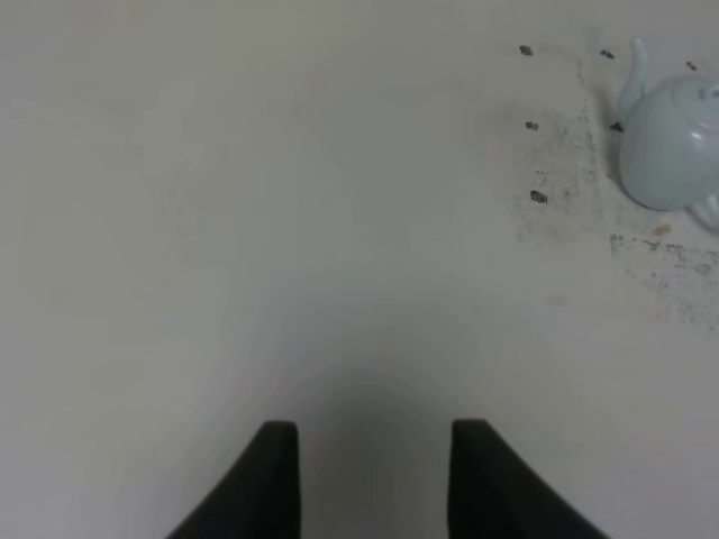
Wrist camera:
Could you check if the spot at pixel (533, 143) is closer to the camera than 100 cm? Yes.
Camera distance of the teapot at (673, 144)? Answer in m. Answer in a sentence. In this image, the depth of the teapot at (673, 144) is roughly 0.400 m.
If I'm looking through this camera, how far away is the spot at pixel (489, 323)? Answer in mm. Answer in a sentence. The distance from the camera to the spot at pixel (489, 323) is 386 mm.
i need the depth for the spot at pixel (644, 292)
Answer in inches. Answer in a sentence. The spot at pixel (644, 292) appears at a camera distance of 16.2 in.
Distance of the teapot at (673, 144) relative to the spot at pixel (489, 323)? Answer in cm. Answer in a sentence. Measured in 3D, the distance from the spot at pixel (489, 323) to the teapot at (673, 144) is 15.1 cm.
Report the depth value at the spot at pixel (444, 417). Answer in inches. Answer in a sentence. From the lens, the spot at pixel (444, 417) is about 13.9 in away.
